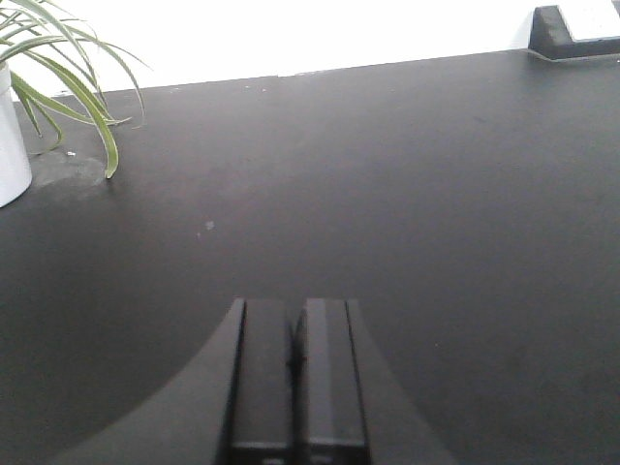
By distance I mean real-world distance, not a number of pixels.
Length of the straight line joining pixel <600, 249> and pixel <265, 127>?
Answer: About 40.9 centimetres.
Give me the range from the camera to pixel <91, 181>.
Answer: Close to 53.7 centimetres.
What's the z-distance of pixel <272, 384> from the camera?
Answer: I'd say 8.9 centimetres.
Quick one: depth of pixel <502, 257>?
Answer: About 35.3 centimetres.
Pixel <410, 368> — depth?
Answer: 27.4 centimetres or so.
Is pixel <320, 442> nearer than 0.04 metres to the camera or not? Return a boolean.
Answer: False
